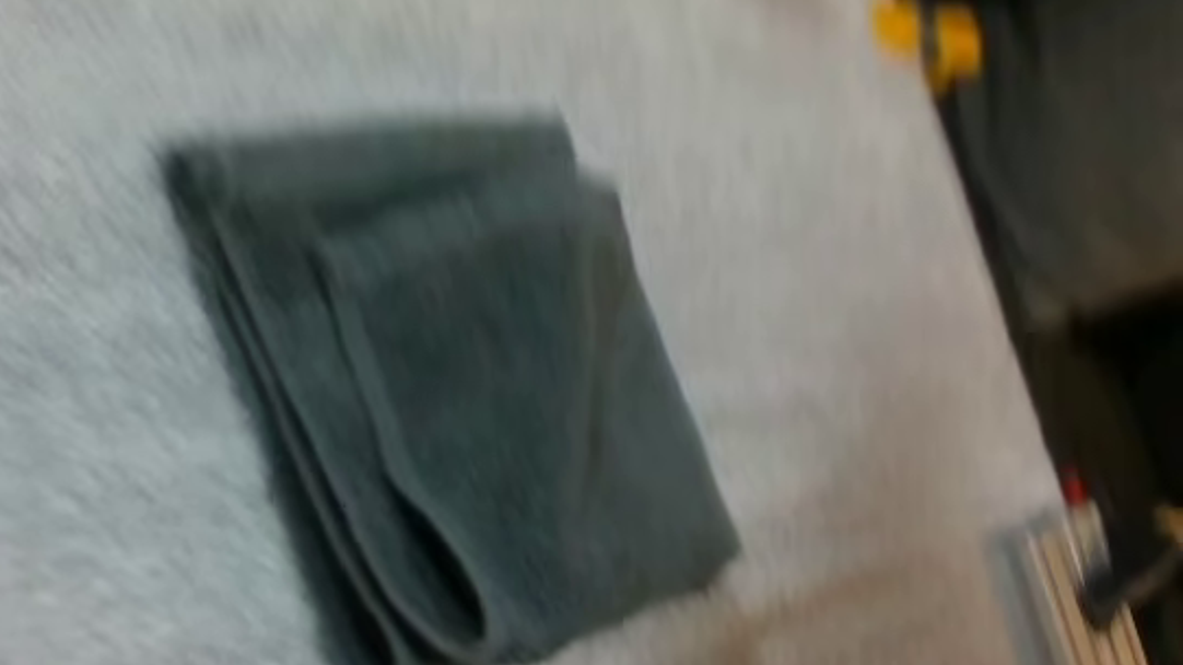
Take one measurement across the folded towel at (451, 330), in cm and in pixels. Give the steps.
Real span: about 14.3 cm
Edge pixels: (363, 125), (583, 635)
Span in pixels = sqrt((583 - 363)^2 + (635 - 125)^2) = 555 px
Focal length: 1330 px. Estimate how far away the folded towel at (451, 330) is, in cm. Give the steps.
Depth = focal length * real span / span in pixels = 1330 * 14.3 / 555 = 34.3 cm
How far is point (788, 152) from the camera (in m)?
0.484
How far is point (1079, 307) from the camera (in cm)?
113.7
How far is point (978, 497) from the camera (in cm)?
52.9
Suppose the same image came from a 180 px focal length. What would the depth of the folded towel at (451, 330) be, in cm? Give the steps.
Depth = focal length * real span / span in pixels = 180 * 14.3 / 555 = 4.6 cm
